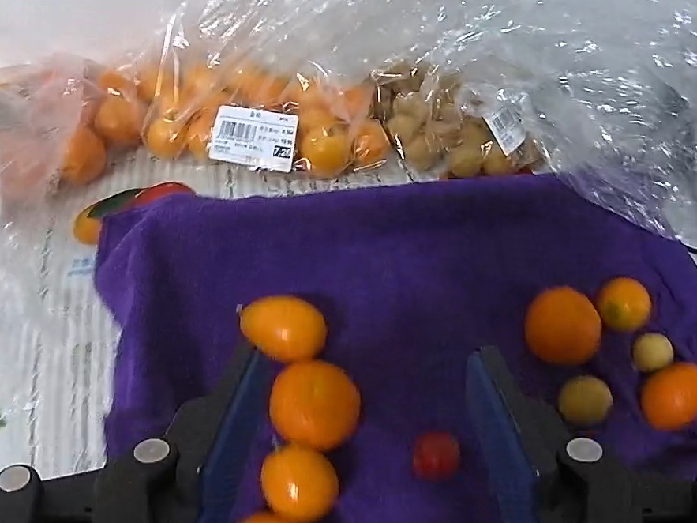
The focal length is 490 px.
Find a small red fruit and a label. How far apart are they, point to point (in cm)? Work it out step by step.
Small red fruit: at (438, 453), depth ≈ 19.7 cm
Label: at (258, 139), depth ≈ 30.8 cm
Gap across the image ≈ 18.8 cm
Depth gap = 30.8 - 19.7 = 11.1 cm
Straight-line distance = sqrt(gap across the image^2 + depth gap^2) = sqrt(18.8^2 + 11.1^2) = 21.8 cm
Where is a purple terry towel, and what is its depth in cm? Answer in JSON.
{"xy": [416, 275], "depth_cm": 27.9}
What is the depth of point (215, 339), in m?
0.24
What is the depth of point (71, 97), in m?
0.27
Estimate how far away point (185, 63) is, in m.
0.30
